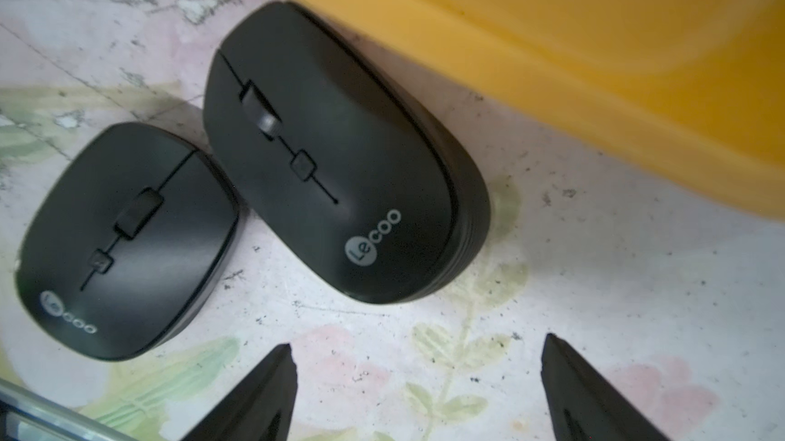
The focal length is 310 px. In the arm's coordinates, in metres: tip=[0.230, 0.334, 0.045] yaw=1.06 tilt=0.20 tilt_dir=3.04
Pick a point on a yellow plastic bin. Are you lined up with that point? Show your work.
Yellow plastic bin: pixel (668, 35)
Where the gripper would land: (425, 294)
Offset right in the picture: about 0.067 m
Offset up in the picture: about 0.090 m
Picture right, in the arm's axes = (cos(yaw), sin(yaw)) = (cos(1.06), sin(1.06)) = (0.489, 0.872)
Picture up, in the arm's axes = (-sin(yaw), cos(yaw)) = (-0.872, 0.489)
Move = offset right * picture right + offset up * picture up = 0.067 * (0.489, 0.872) + 0.090 * (-0.872, 0.489) = (-0.046, 0.102) m
Target = tip + move = (0.230, 0.334) + (-0.046, 0.102) = (0.184, 0.436) m
Distance to move = sqrt((-0.046)^2 + 0.102^2) = 0.112 m
Lined up (within 0.02 m)? 0.112 >= 0.02, so no
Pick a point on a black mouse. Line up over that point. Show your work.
Black mouse: pixel (353, 172)
Where the gripper would land: (425, 294)
Offset right in the picture: about -0.020 m
Offset up in the picture: about 0.055 m
Picture right, in the arm's axes = (cos(yaw), sin(yaw)) = (cos(1.06), sin(1.06)) = (0.489, 0.872)
Picture up, in the arm's axes = (-sin(yaw), cos(yaw)) = (-0.872, 0.489)
Move = offset right * picture right + offset up * picture up = -0.020 * (0.489, 0.872) + 0.055 * (-0.872, 0.489) = (-0.058, 0.009) m
Target = tip + move = (0.230, 0.334) + (-0.058, 0.009) = (0.172, 0.343) m
Distance to move = sqrt((-0.058)^2 + 0.009^2) = 0.059 m
Lined up before the move (within 0.02 m)? 0.059 >= 0.02, so no
